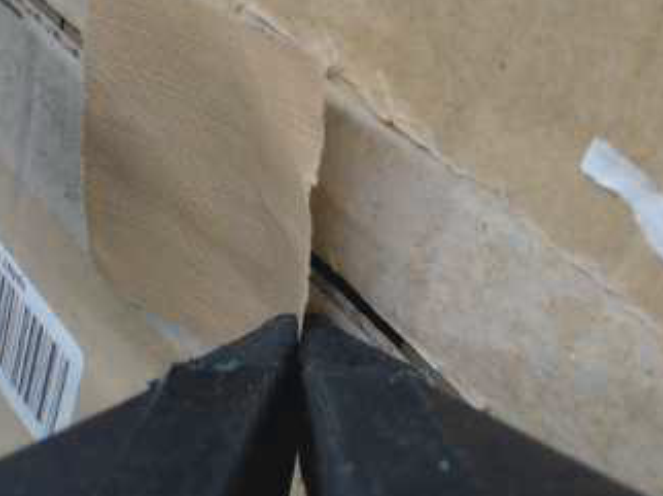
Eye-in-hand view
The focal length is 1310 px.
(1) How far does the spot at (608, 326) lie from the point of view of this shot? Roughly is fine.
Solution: 5in.
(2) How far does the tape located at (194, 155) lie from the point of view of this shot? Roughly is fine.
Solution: 6in.
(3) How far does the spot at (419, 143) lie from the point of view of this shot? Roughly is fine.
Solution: 5in.
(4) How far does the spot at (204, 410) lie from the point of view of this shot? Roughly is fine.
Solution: 4in.
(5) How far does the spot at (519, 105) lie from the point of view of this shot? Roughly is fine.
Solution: 5in.
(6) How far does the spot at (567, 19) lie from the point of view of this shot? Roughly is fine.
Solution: 5in.
